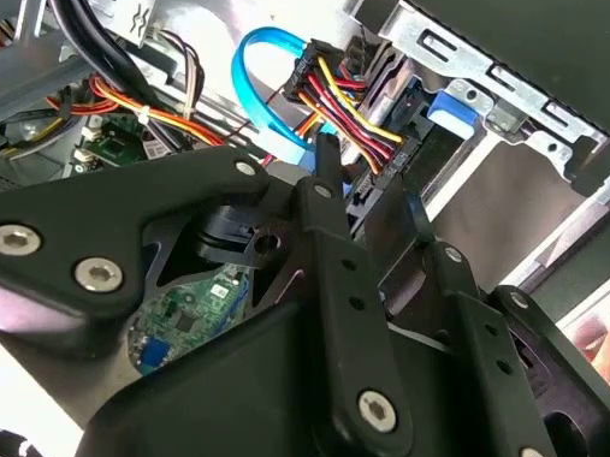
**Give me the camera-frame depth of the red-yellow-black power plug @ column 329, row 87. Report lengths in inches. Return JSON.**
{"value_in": 7}

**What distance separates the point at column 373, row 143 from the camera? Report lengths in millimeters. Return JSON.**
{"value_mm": 172}

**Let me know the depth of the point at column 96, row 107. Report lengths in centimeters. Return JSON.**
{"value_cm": 30}

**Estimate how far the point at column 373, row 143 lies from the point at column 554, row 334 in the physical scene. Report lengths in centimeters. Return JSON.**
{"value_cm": 9}

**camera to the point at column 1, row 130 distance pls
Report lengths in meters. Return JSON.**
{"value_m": 0.36}

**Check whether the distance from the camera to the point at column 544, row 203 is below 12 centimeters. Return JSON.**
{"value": false}

